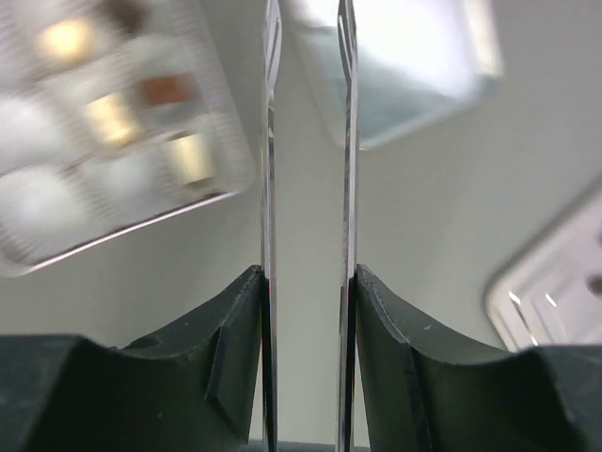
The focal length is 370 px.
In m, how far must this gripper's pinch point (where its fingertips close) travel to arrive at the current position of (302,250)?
0.219

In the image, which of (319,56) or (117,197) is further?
(319,56)

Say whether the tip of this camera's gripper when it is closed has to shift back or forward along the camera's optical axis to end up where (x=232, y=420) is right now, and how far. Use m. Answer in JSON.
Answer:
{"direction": "back", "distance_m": 0.058}

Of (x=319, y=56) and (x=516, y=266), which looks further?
(x=516, y=266)

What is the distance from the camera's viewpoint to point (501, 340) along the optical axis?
46.7 centimetres

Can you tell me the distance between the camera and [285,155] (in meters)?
0.346

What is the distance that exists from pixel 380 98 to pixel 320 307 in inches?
8.68

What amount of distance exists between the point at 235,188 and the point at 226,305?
24.7 centimetres

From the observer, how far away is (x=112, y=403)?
4.3 centimetres

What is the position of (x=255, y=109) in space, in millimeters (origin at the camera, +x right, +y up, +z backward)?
(-45, 105, -330)

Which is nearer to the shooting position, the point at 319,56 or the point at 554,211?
the point at 319,56

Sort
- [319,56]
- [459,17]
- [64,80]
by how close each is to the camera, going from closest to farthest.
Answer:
[64,80]
[319,56]
[459,17]

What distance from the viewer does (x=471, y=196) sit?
0.416 m

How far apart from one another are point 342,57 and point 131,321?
1.026 ft

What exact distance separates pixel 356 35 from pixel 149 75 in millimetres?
192

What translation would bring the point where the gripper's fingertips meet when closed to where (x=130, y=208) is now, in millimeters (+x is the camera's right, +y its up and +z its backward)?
(-138, 33, -136)

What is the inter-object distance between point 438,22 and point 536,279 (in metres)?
0.334

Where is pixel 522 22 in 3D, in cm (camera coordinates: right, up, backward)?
(23.5, 22.2, -39.4)

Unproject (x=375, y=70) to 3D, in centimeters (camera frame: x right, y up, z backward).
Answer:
(6.8, 15.2, -35.6)

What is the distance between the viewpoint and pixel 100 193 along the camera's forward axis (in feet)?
0.916

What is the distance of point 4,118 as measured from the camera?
25.2 cm

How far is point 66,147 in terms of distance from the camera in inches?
10.50

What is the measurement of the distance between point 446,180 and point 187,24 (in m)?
0.293

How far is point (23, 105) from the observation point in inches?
9.99

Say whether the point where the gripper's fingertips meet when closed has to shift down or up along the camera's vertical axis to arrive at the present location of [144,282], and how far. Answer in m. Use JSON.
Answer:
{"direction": "down", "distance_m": 0.031}

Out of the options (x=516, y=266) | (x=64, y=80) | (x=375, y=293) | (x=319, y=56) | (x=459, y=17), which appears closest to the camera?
(x=375, y=293)

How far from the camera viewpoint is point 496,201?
42.7 centimetres
